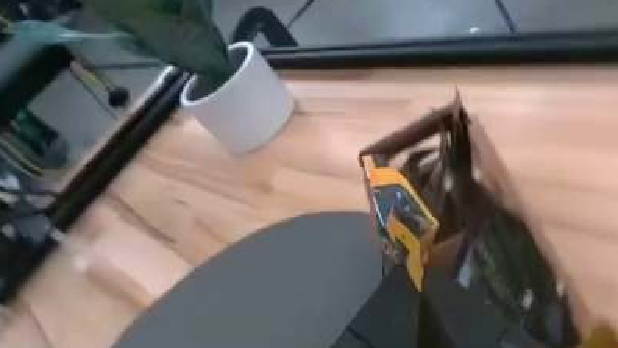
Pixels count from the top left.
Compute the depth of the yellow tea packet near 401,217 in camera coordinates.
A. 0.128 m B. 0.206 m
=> A
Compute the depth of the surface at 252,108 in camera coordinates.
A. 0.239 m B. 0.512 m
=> B
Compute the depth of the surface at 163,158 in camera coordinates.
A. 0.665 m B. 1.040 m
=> A
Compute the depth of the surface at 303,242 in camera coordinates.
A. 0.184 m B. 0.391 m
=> B
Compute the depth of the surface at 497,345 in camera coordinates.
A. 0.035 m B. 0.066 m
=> B
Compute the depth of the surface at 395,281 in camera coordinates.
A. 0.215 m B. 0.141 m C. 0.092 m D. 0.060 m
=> C
